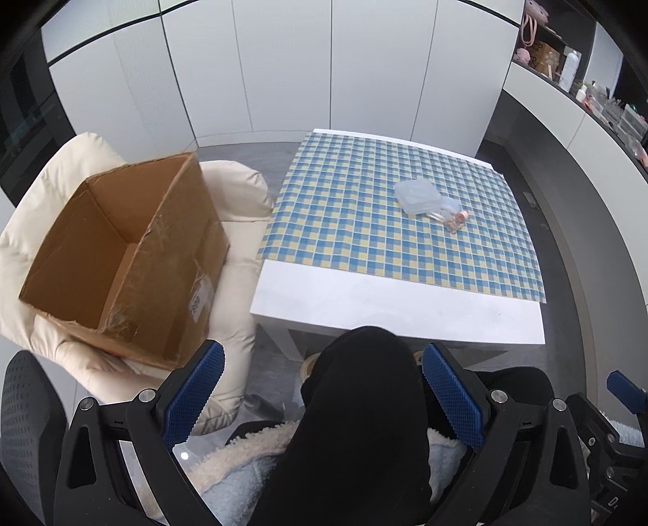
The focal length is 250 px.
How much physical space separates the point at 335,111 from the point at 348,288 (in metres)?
1.166

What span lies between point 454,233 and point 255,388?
699 millimetres

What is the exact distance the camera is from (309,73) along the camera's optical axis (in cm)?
93.9

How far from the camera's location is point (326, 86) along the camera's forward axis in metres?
1.000

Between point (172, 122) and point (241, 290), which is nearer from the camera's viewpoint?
point (241, 290)

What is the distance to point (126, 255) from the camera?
45.0cm

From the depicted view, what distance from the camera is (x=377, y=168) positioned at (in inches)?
20.57

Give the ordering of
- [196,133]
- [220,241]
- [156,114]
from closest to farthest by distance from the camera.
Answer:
1. [220,241]
2. [156,114]
3. [196,133]

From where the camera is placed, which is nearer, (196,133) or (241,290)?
(241,290)

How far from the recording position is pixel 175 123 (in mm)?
1072

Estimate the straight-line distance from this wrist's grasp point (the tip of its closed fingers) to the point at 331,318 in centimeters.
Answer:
22.5

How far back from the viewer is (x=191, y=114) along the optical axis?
3.753ft

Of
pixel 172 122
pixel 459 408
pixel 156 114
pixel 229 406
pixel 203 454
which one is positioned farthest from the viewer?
pixel 172 122

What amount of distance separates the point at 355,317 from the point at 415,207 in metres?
0.230

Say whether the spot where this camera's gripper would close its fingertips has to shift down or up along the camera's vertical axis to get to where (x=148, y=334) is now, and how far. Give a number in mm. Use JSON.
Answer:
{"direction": "down", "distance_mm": 32}

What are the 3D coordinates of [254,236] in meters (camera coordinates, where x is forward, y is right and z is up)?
(0.490, -0.139, 0.077)

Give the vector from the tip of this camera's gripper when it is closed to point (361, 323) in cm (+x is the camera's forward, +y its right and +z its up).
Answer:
(21.9, 5.6, -3.5)

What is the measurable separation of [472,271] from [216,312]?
1.509ft

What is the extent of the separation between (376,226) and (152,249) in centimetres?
35.6

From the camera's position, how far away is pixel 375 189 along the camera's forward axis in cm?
48.5

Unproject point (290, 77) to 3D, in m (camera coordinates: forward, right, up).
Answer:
(0.962, -0.162, 0.992)

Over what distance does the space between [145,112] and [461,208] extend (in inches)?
54.82

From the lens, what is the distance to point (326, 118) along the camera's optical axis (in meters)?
1.176

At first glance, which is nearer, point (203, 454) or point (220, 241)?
point (220, 241)

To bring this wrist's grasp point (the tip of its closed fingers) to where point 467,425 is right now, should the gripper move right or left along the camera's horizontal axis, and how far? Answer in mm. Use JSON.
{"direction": "right", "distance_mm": 50}

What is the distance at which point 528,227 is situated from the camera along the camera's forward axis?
1047 millimetres

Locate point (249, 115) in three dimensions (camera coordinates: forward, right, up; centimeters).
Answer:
(117.5, -42.0, 90.6)
